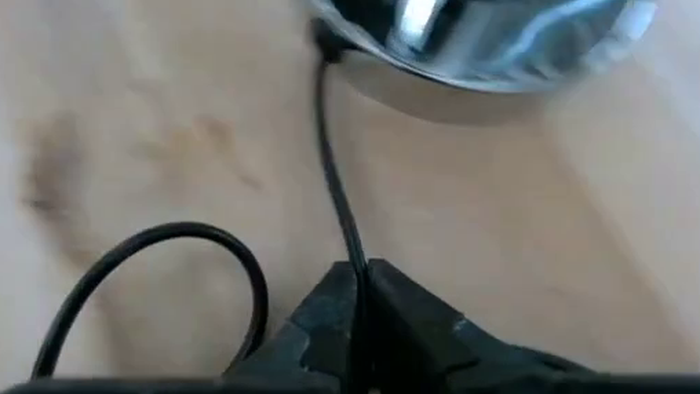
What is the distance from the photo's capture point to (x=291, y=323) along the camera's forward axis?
73mm

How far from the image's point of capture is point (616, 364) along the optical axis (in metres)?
0.115

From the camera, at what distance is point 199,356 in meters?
0.109

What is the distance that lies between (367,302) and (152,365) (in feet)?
0.185

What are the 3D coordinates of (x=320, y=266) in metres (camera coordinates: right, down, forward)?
(-0.008, 0.018, 0.118)

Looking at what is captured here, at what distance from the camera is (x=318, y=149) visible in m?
0.130

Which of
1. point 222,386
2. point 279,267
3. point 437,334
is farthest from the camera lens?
point 279,267

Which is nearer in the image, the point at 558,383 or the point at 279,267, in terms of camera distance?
the point at 558,383

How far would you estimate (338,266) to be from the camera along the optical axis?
0.101 m

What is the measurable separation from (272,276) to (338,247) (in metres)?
0.019

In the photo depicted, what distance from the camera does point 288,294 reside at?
0.378 feet

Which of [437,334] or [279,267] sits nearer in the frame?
[437,334]

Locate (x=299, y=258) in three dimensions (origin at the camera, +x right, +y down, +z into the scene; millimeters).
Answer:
(-13, 16, 119)

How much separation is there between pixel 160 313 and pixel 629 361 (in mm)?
119

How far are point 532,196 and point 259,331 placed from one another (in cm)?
8.2

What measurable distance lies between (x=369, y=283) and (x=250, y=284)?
0.114 ft

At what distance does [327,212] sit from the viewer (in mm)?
124

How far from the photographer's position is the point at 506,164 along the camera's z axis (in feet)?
0.431

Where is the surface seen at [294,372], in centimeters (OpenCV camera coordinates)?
(-0.7, 2.3, 5.8)

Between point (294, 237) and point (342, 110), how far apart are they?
4.1 cm

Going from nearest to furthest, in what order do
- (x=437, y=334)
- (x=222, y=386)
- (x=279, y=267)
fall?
(x=222, y=386)
(x=437, y=334)
(x=279, y=267)

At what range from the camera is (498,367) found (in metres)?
0.061
